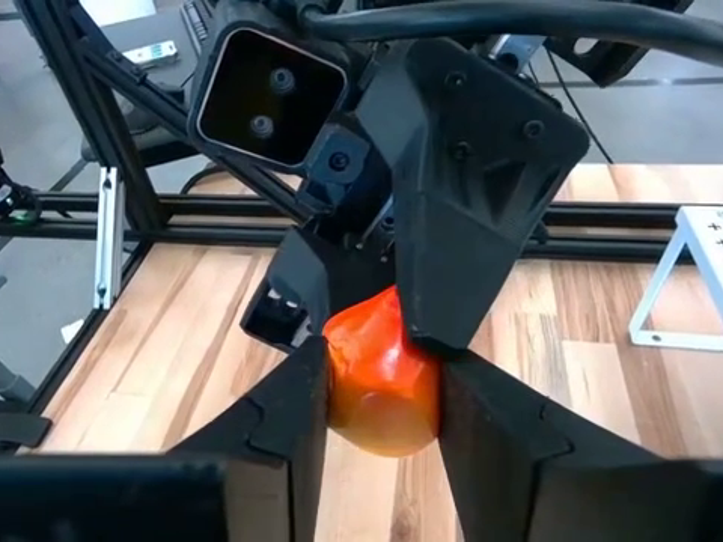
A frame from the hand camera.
Of pixel (237, 27) and pixel (74, 408), the more remote from the camera is pixel (74, 408).
Of pixel (303, 511) and pixel (67, 270), the more remote from the camera is pixel (67, 270).
Of pixel (571, 279) and pixel (619, 423), the more remote from the camera is pixel (571, 279).
Measured from the camera, pixel (113, 235) is 514 mm away.
Pixel (303, 511) and pixel (571, 279) sit about 470 mm from each other.
